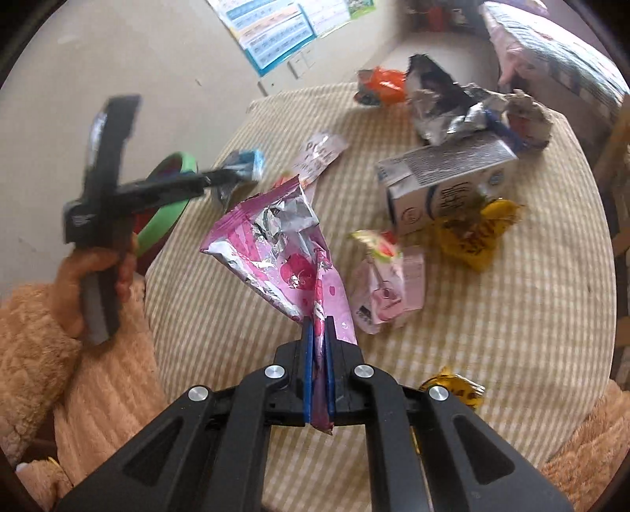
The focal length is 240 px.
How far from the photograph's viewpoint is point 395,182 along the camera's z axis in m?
0.150

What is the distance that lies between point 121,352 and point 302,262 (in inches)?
8.94

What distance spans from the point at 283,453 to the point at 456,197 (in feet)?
0.782

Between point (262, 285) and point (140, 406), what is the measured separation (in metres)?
0.208

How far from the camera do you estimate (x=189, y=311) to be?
24.1cm

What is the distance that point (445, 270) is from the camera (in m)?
0.168

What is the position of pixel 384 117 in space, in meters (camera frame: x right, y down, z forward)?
(0.087, -0.184, 0.252)

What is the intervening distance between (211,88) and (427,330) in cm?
74.6

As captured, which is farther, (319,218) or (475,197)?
(319,218)

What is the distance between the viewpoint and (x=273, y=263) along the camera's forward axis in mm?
130

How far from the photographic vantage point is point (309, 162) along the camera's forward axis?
21.9cm

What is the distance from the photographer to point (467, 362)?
0.137m

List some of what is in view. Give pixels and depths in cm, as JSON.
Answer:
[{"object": "blue-and-white carton", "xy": [445, 185], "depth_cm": 13.8}, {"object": "bin", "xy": [165, 221], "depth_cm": 28.3}, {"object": "pink foil wrapper", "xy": [276, 244], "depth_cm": 13.4}, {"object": "small pink carton", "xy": [386, 292], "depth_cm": 14.6}, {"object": "blue wrapper", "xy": [248, 162], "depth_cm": 24.9}, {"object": "yellow wrapper", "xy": [477, 236], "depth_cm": 14.4}]

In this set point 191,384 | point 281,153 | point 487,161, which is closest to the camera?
point 487,161

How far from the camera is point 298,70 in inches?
27.79

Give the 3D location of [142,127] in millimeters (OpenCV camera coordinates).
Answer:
(-419, -335, 403)

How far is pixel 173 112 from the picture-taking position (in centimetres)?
45.3

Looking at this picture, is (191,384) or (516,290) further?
(191,384)
